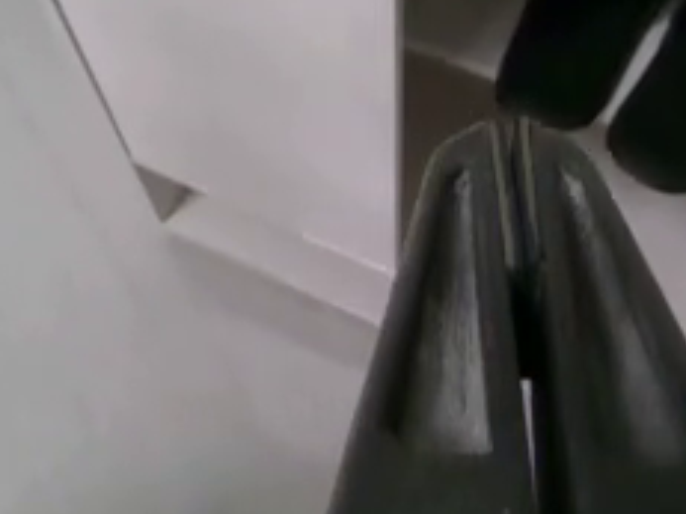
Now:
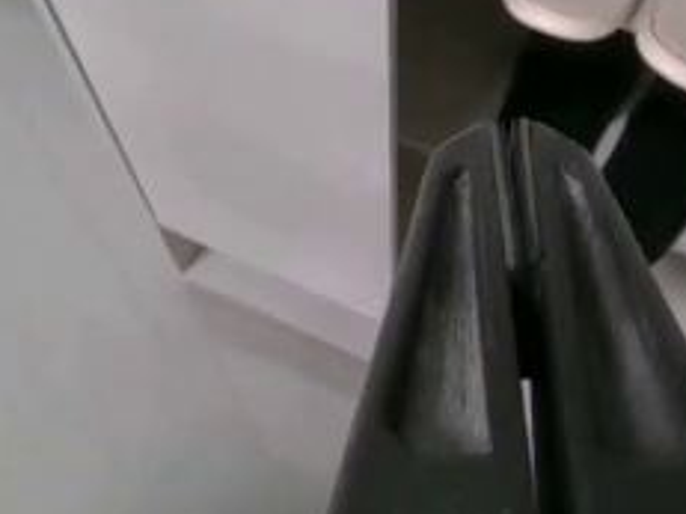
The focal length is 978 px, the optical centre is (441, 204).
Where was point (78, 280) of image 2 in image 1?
[48, 233]
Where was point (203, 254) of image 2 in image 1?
[187, 198]
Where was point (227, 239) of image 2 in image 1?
[214, 181]
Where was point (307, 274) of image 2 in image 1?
[300, 215]
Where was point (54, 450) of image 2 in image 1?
[17, 418]
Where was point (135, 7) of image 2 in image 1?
out of view
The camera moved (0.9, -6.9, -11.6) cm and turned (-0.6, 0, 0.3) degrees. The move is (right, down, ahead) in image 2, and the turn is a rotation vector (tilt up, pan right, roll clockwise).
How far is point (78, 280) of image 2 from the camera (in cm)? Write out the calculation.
Same point in image 1: (48, 233)
Lens distortion: small
With the camera's turn undone = (48, 233) rotated by (0.6, 0, -0.3) degrees = (48, 225)
Disparity in y = 225 - 280 = -55 px
Pixels from centre = 225 - 204 = 21 px
Depth = (focal length · move down - pixels from centre · move ahead) / disparity = (978 · (-6.9) - 21 · (-11.6)) / (-55) = (-6748.2 - (-243.6)) / (-55) = -6504.6 / (-55) = 118.3 cm
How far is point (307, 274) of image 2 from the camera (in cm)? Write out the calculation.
Same point in image 1: (300, 215)
Lens distortion: small
With the camera's turn undone = (300, 215) rotated by (0.6, 0, -0.3) degrees = (300, 205)
Disparity in y = 205 - 274 = -69 px
Pixels from centre = 205 - 204 = 1 px
Depth = (focal length · move down - pixels from centre · move ahead) / disparity = (978 · (-6.9) - 1 · (-11.6)) / (-69) = (-6748.2 - (-11.6)) / (-69) = -6736.6 / (-69) = 97.6 cm
